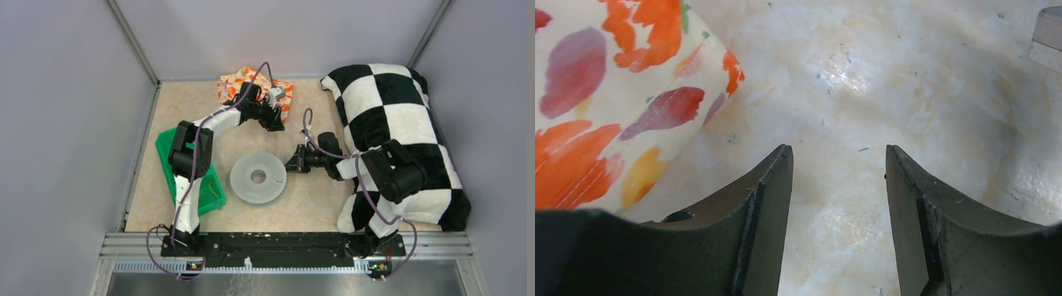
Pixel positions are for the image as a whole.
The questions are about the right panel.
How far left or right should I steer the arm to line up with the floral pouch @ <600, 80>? 9.6 cm to the left or so.
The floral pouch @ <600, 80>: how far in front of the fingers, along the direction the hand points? Estimated 1.3 cm.
